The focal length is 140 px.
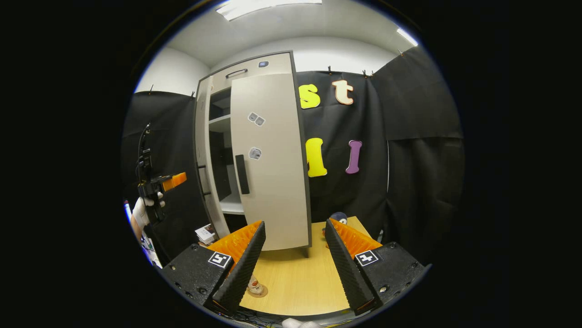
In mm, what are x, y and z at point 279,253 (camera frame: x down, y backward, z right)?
(496, -639, -64)

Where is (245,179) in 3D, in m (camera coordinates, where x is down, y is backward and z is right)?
(0.017, -0.458, -0.159)

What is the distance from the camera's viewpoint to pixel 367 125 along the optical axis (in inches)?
38.16

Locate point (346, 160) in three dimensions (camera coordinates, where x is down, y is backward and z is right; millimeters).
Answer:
(-135, -1044, 442)

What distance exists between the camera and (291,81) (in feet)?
1.38

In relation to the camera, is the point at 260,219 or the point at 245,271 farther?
the point at 260,219

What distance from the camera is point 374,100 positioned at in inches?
34.64

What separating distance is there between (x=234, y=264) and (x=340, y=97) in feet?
4.09

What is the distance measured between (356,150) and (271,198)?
86.5cm

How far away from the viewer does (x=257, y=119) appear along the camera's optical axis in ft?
1.44

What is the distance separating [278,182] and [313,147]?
0.63 m

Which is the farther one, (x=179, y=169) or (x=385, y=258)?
(x=179, y=169)

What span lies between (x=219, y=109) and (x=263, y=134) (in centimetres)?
56.3

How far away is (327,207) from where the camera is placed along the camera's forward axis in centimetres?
114.3

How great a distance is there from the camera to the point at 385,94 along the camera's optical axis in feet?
2.42

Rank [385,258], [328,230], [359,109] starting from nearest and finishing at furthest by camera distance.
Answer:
[385,258]
[328,230]
[359,109]

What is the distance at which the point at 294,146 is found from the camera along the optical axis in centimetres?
47.8

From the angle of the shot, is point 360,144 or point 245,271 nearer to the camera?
point 245,271

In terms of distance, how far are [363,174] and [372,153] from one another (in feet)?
0.72

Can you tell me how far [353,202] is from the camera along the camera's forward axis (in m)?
1.13

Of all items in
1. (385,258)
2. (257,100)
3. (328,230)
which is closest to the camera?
(385,258)

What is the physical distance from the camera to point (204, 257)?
2.31 inches

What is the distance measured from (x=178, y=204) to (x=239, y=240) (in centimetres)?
102.9
